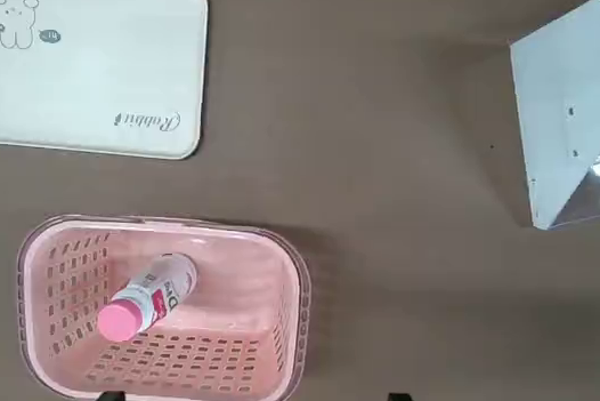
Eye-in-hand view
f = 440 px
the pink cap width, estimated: 4 centimetres
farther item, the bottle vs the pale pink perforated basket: the pale pink perforated basket
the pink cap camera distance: 42 centimetres
